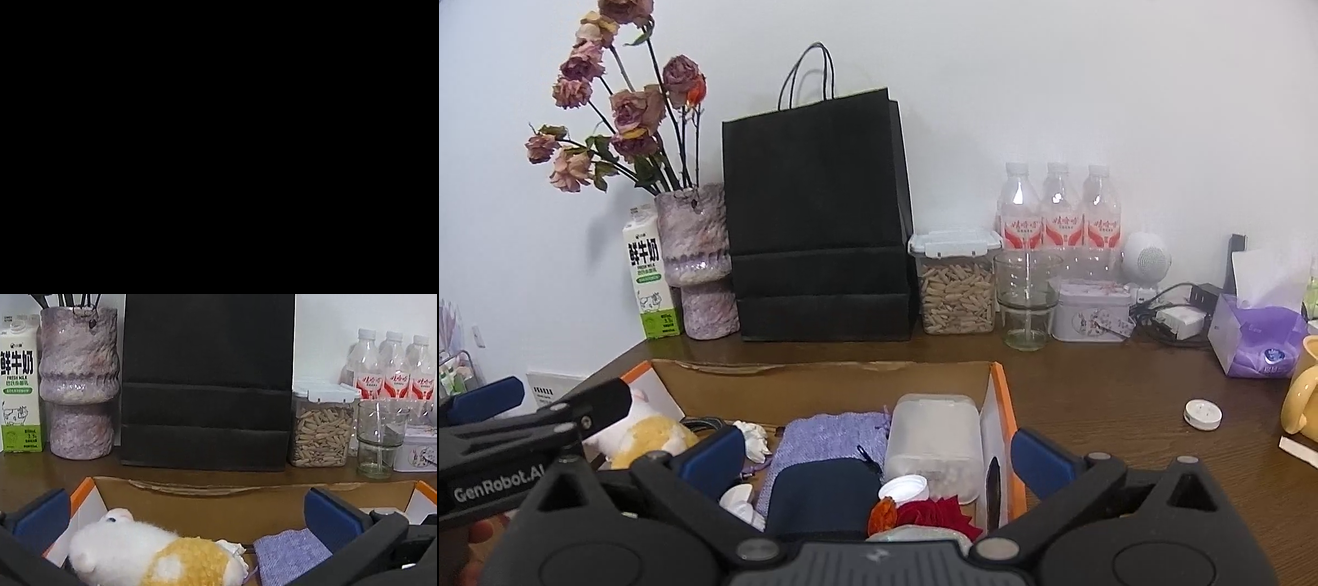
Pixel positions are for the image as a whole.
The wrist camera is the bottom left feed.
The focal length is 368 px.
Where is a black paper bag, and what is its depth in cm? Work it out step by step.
Pixel: (209, 361)
Opposite edges: (122, 357), (292, 363)
Size in the image = √((292 - 122)² + (363 - 357)²) = 170 px
Real size ≈ 25.1 cm
Depth = focal length · real size / size in the image = 368 · 25.1 / 170 = 54.3 cm
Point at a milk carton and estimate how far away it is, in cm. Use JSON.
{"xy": [19, 390], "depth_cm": 56.7}
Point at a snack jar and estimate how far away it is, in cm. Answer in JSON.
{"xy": [322, 427], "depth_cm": 54.0}
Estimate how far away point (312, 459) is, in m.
0.553
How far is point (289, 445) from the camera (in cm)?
57.1
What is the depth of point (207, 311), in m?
0.523
